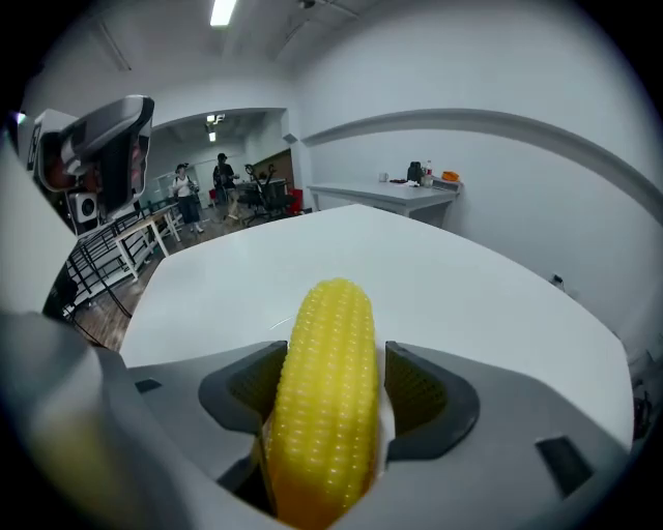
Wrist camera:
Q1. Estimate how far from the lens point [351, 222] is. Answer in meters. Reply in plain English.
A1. Point [351, 222] appears at a camera distance of 0.398 m.

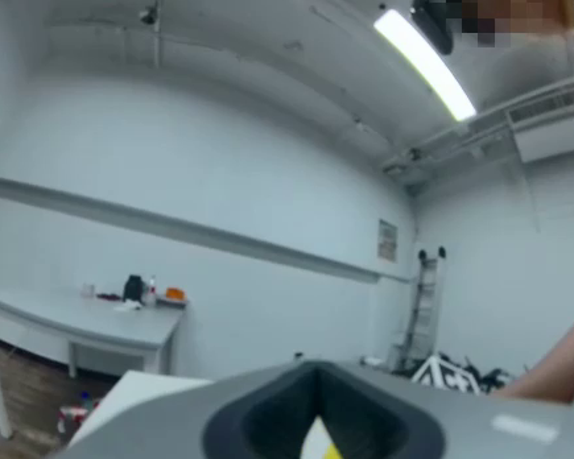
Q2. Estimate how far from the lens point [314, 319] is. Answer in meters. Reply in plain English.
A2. Point [314, 319] appears at a camera distance of 1.984 m.

